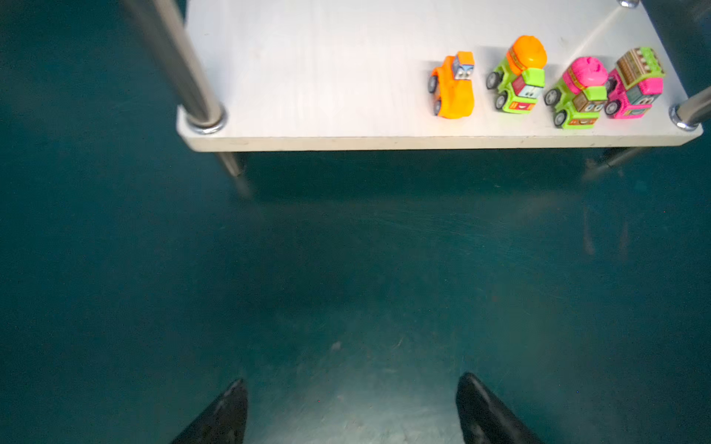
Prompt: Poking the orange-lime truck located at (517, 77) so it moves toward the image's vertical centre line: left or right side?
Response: right

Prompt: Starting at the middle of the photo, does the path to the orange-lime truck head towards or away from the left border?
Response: away from

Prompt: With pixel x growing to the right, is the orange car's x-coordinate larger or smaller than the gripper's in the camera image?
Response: larger

